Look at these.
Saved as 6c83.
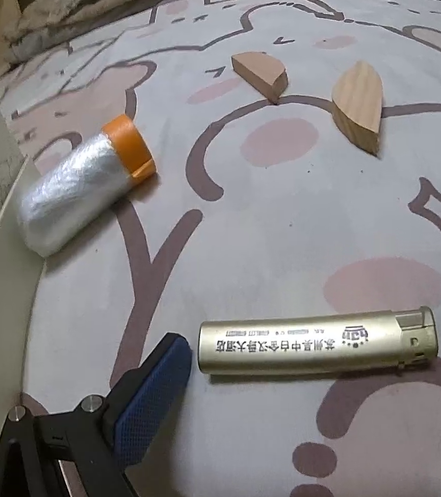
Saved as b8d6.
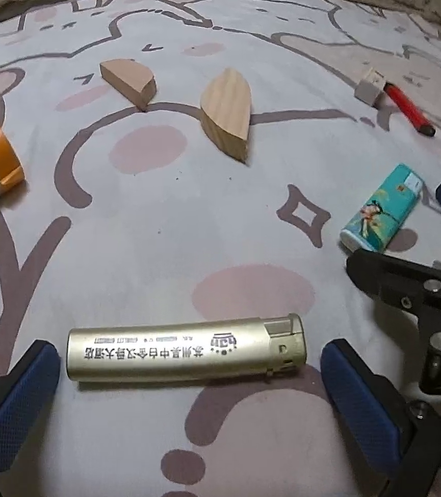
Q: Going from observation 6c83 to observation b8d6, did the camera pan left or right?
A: right
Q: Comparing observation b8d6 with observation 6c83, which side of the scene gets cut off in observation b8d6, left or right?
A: left
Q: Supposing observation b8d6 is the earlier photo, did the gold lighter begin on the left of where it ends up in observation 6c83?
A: yes
